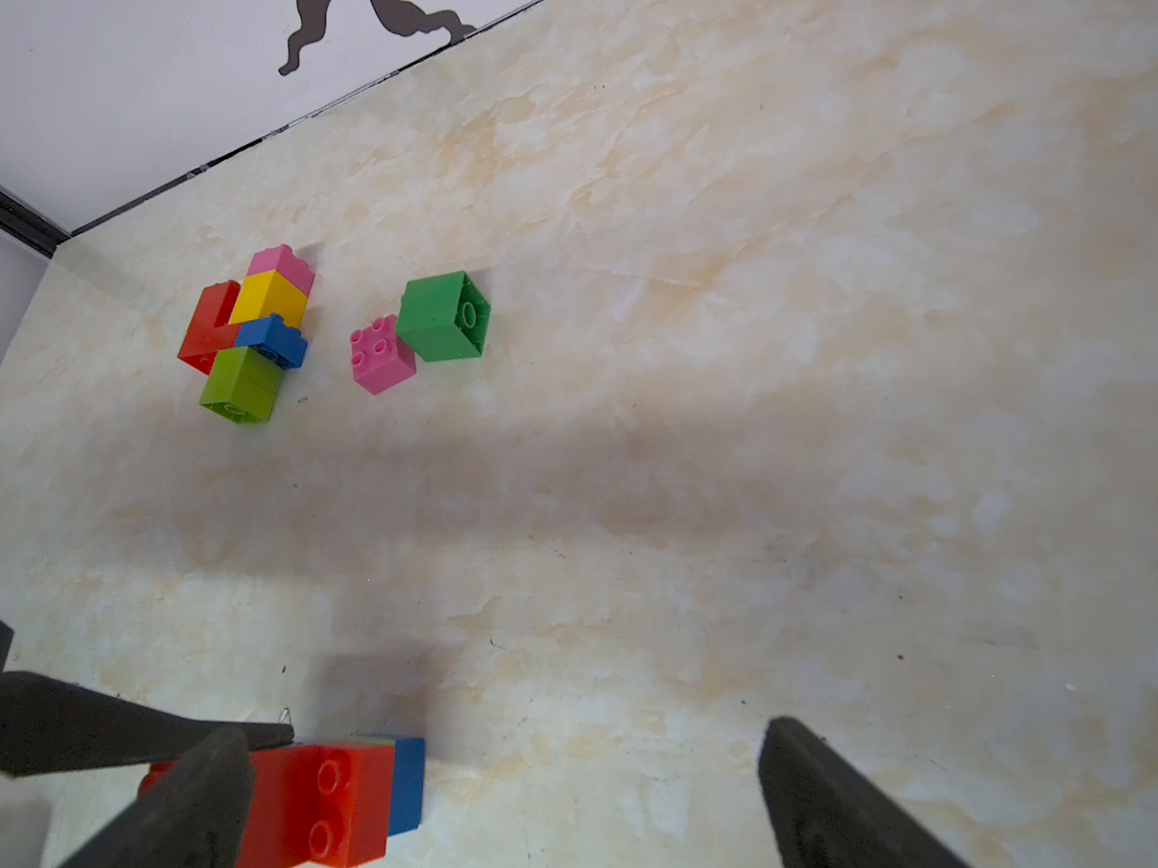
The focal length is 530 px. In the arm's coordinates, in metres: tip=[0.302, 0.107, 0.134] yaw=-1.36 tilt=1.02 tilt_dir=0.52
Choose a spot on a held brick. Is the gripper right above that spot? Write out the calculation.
Held brick: pixel (325, 805)
Spot straight below the gripper: (658, 757)
Offset right in the picture ≈ -0.099 m
Offset up in the picture ≈ -0.015 m
Picture right, in the arm's axes = (cos(yaw), sin(yaw)) = (cos(-1.36), sin(-1.36)) = (0.209, -0.978)
Picture up, in the arm's axes = (-sin(yaw), cos(yaw)) = (0.978, 0.209)
Move = offset right × picture right + offset up × picture up = -0.099 × (0.209, -0.978) + (-0.015) × (0.978, 0.209) = (-0.035, 0.094) m
Goal = tip + move = (0.302, 0.107) + (-0.035, 0.094) = (0.267, 0.201) m
Distance to move = √((-0.035)² + 0.094²) = 0.100 m
Lined up (within 0.02 m)? 0.100 ≥ 0.02, so no
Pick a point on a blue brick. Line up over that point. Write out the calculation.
Blue brick: pixel (408, 785)
Spot straight below the gripper: (658, 757)
Offset right in the picture ≈ -0.102 m
Offset up in the picture ≈ -0.011 m
Picture right, in the arm's axes = (cos(yaw), sin(yaw)) = (cos(-1.36), sin(-1.36)) = (0.209, -0.978)
Picture up, in the arm's axes = (-sin(yaw), cos(yaw)) = (0.978, 0.209)
Move = offset right × picture right + offset up × picture up = -0.102 × (0.209, -0.978) + (-0.011) × (0.978, 0.209) = (-0.032, 0.097) m
Goal = tip + move = (0.302, 0.107) + (-0.032, 0.097) = (0.270, 0.204) m
Distance to move = √((-0.032)² + 0.097²) = 0.102 m
Lined up already (within 0.02 m)? 0.102 ≥ 0.02, so no
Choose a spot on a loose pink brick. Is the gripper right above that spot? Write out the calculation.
Loose pink brick: pixel (381, 352)
Spot straight below the gripper: (658, 757)
Offset right in the picture ≈ -0.128 m
Offset up in the picture ≈ 0.192 m
Picture right, in the arm's axes = (cos(yaw), sin(yaw)) = (cos(-1.36), sin(-1.36)) = (0.209, -0.978)
Picture up, in the arm's axes = (-sin(yaw), cos(yaw)) = (0.978, 0.209)
Move = offset right × picture right + offset up × picture up = -0.128 × (0.209, -0.978) + 0.192 × (0.978, 0.209) = (0.161, 0.165) m
Goal = tip + move = (0.302, 0.107) + (0.161, 0.165) = (0.463, 0.272) m
Distance to move = √(0.161² + 0.165²) = 0.231 m
Lined up (within 0.02 m)? 0.231 ≥ 0.02, so no
